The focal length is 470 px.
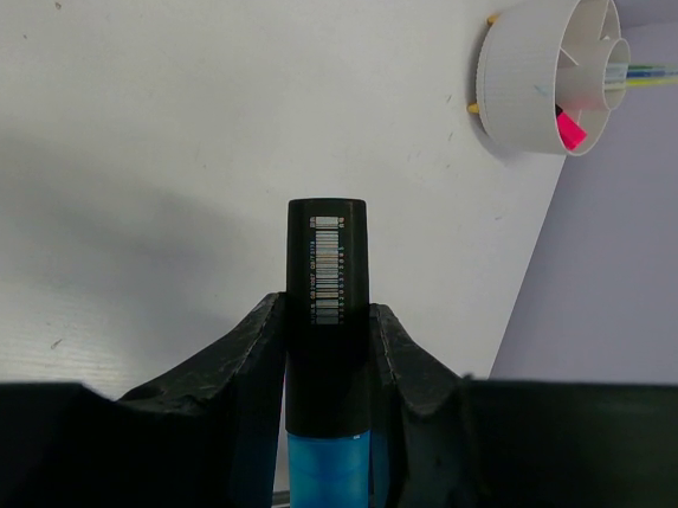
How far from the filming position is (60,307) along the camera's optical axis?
0.261 m

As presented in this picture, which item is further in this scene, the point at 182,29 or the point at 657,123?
the point at 657,123

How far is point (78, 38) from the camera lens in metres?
0.240

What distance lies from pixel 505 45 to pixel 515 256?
287 mm

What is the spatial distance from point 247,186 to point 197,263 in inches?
2.48

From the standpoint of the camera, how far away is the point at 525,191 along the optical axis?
598 millimetres

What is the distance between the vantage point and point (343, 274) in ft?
0.459

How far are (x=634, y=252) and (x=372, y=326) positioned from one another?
0.610 metres

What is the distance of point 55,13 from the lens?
0.231 metres

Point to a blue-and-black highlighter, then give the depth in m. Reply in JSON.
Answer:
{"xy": [327, 280], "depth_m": 0.139}

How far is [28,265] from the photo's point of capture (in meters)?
0.247

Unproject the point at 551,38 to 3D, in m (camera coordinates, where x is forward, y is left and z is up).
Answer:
(0.388, -0.180, 0.182)

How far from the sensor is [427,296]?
50.0 cm

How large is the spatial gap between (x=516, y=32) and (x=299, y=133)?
0.232 metres

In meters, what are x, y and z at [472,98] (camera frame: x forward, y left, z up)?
(0.477, -0.138, 0.160)

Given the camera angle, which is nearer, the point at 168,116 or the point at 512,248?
the point at 168,116

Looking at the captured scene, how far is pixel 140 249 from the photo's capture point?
0.284 meters

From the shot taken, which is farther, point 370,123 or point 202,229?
point 370,123
